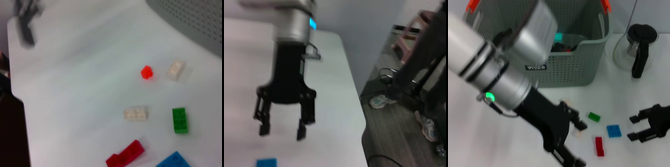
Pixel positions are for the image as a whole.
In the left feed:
the small red block at [146, 72] distance to camera (inches): 13.1
true width of the small red block at [146, 72] (inches): 0.8
width across the green block at [180, 120] (inches): 0.6
physical length of the green block at [180, 120] (inches): 1.3
